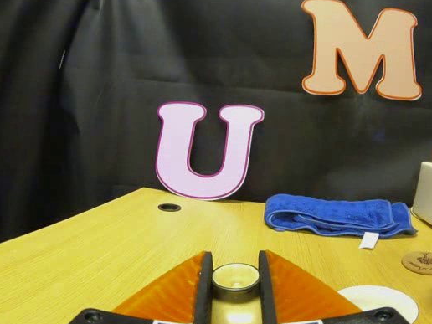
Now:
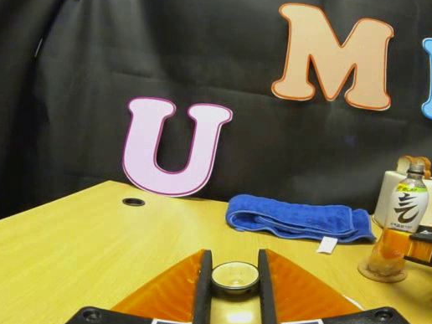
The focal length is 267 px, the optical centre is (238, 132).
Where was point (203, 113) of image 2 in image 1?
[234, 114]
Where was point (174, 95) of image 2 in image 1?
[203, 98]
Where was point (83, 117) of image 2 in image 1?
[113, 125]
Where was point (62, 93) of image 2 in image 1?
[90, 102]
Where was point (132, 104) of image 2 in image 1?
[162, 109]
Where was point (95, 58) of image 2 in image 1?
[121, 65]
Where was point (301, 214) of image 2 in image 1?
[341, 211]
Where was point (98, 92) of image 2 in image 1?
[126, 100]
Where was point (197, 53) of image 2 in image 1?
[223, 54]
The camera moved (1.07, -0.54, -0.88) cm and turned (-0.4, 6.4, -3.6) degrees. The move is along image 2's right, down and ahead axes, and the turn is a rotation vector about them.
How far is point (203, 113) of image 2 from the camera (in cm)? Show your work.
In image 1: (234, 114)
Lens distortion: small
Corrected for the turn = (234, 114) rotated by (0.4, -6.4, 3.6) degrees = (205, 111)
Shift in x = 205 - 203 = 2 px, too small to triangulate
Estimated depth ≈ 76.8 cm
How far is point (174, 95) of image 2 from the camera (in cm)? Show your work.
In image 1: (203, 98)
Lens distortion: too large to triangulate
Estimated depth ≈ 78.9 cm
